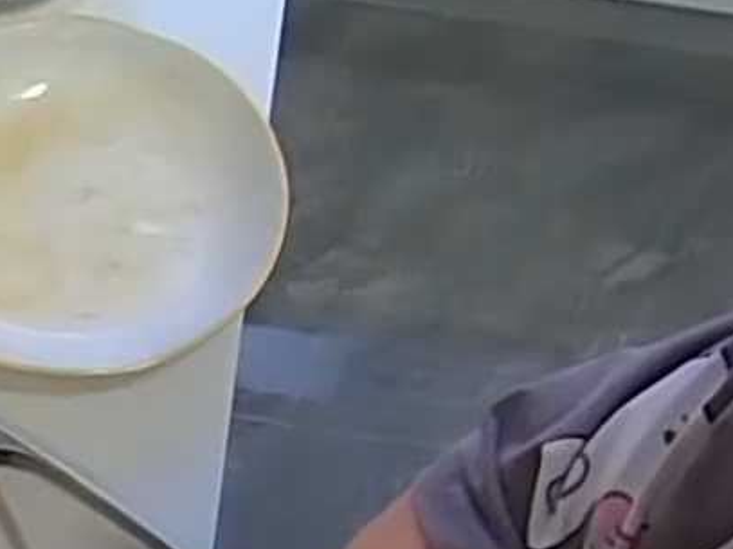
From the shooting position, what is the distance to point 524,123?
1787mm

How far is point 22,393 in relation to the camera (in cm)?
56.1

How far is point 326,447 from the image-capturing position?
1.444m

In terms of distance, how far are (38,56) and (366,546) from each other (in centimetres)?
35.5

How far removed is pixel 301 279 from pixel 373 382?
15.6cm

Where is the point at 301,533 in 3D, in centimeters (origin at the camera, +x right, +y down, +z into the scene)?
(-6.4, 25.5, 128.7)

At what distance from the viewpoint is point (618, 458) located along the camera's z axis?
13.87 inches

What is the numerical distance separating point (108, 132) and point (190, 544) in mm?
219

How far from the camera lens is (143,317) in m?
0.585

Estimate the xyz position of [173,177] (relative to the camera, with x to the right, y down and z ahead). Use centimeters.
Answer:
(-9.4, -4.7, 63.6)

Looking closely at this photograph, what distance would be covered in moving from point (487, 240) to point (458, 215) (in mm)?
49

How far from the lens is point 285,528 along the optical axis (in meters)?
1.290

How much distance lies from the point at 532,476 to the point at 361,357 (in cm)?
122.6

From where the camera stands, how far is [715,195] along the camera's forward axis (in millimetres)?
1834

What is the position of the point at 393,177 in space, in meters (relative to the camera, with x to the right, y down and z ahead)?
(0.028, -0.123, 1.752)

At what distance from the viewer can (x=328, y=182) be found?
1716 mm

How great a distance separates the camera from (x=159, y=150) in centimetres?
64.4
